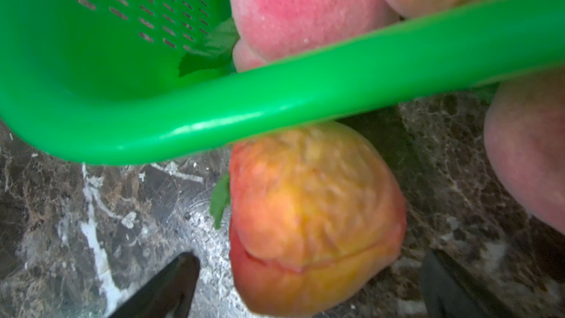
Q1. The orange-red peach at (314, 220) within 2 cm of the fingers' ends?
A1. no

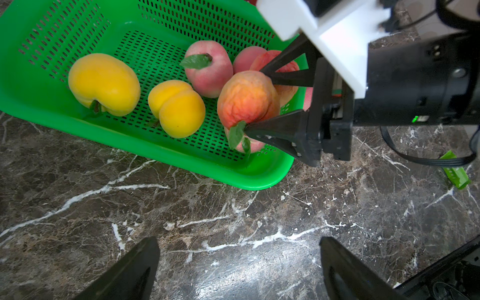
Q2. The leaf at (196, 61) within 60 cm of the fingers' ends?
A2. yes

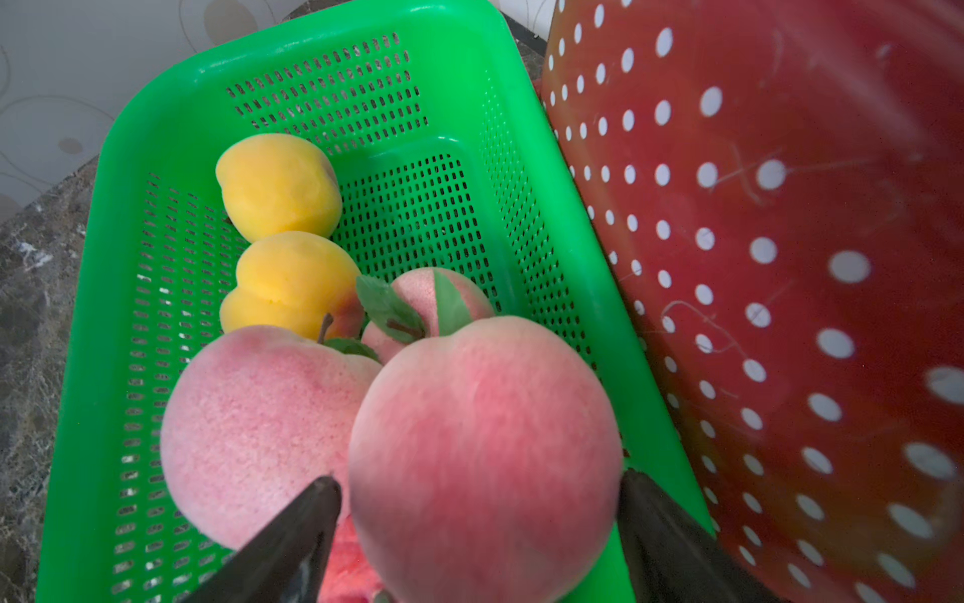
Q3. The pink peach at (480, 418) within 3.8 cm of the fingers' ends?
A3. yes

